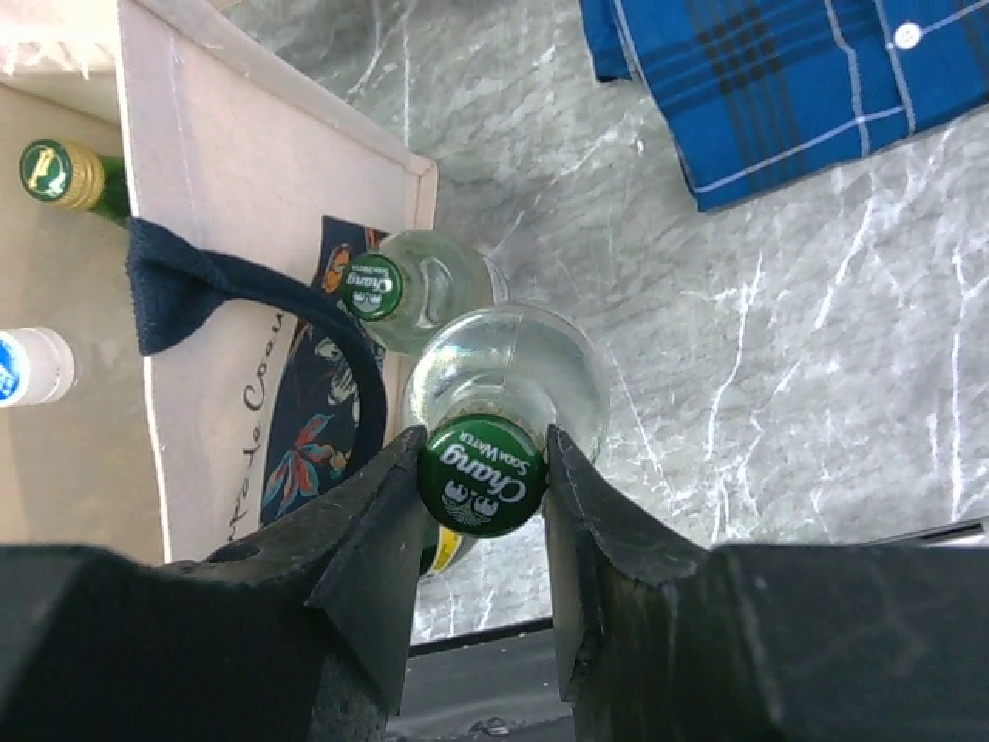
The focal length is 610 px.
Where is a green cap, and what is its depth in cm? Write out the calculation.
Position in the image: (482, 467)
Endpoints: (419, 476), (546, 476)
Apparent size = 546 − 419 = 127 px
Actual size ≈ 2.7 cm
Depth = focal length × actual size ÷ apparent size = 610 × 2.7 ÷ 127 = 13.0 cm
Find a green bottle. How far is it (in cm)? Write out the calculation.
Position in the image: (64, 173)
Endpoints: (68, 207), (86, 147)
Apparent size = √((86 − 68)² + (207 − 147)²) = 63 px
Actual size ≈ 2.6 cm
Depth = focal length × actual size ÷ apparent size = 610 × 2.6 ÷ 63 = 25.2 cm
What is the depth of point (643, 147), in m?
0.38
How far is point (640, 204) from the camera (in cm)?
38.5
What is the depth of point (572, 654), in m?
0.10
